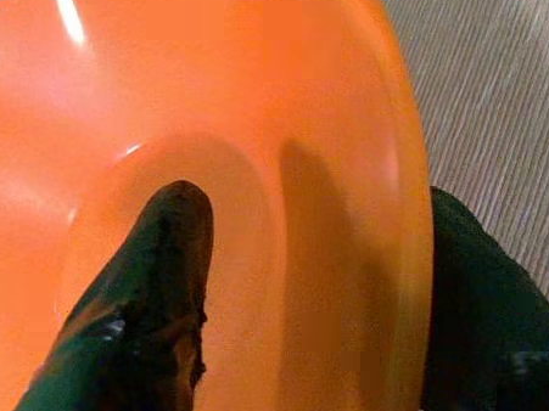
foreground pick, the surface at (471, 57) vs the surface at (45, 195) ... The surface at (471, 57)
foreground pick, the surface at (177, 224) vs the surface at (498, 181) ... The surface at (177, 224)
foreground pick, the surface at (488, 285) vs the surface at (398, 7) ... The surface at (488, 285)
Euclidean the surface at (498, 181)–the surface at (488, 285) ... 65 millimetres
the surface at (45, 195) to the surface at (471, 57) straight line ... 150 millimetres
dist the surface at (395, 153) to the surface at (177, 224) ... 36 millimetres
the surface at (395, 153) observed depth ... 65 millimetres
